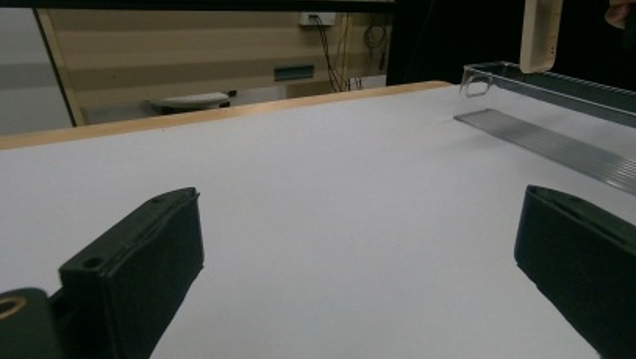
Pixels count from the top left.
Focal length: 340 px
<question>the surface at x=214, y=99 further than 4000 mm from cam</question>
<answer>no</answer>
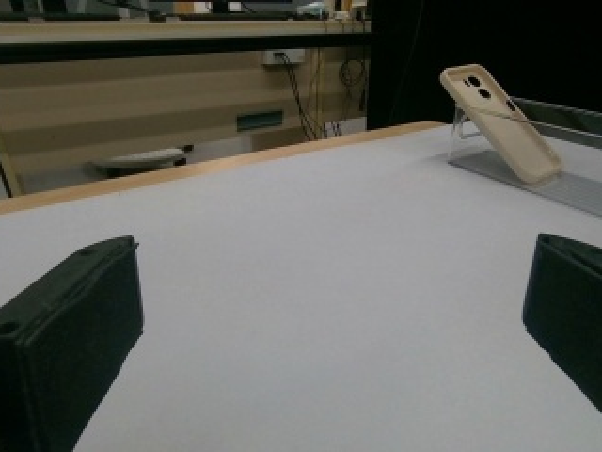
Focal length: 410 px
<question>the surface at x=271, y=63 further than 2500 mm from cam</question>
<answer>no</answer>
